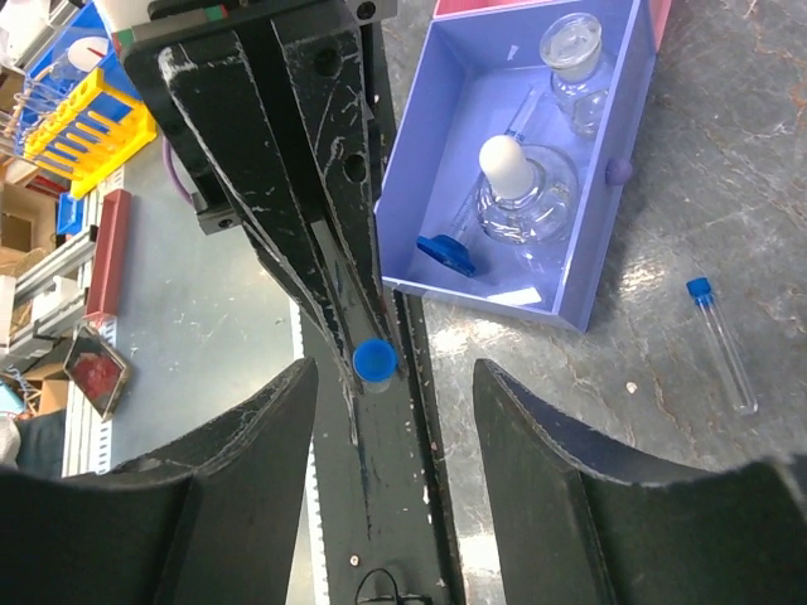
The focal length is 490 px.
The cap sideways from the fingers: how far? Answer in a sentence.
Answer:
That's 0.006 meters to the left.
